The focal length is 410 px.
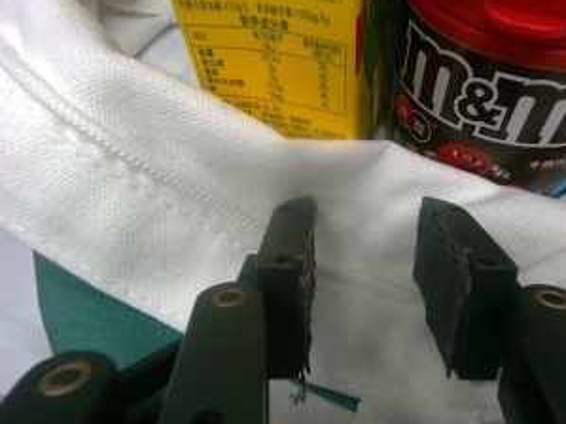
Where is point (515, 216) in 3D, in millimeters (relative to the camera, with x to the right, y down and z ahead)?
(55, 1, 91)

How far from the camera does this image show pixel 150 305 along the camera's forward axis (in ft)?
0.34

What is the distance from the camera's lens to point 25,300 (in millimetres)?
129

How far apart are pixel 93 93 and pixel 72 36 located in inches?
0.58

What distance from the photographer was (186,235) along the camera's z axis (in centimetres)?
10.3

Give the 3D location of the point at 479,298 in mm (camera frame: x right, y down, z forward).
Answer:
(32, 14, 65)

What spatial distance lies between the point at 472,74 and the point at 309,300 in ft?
0.20

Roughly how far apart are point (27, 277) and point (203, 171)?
0.07 metres

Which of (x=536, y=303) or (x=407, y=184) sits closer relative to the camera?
(x=536, y=303)

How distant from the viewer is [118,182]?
10.0cm

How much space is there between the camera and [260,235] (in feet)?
0.35

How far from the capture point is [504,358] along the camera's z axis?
0.06 m

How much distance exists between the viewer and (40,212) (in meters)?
0.10

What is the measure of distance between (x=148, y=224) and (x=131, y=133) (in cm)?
2.1

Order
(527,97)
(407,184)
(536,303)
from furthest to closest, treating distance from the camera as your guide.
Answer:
1. (407,184)
2. (527,97)
3. (536,303)

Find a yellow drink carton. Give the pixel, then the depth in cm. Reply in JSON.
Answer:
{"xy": [275, 53], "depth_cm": 9.9}

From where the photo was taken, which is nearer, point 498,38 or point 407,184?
point 498,38

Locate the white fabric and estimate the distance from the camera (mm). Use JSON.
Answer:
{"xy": [114, 178], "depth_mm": 99}

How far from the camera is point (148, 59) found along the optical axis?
0.19 m
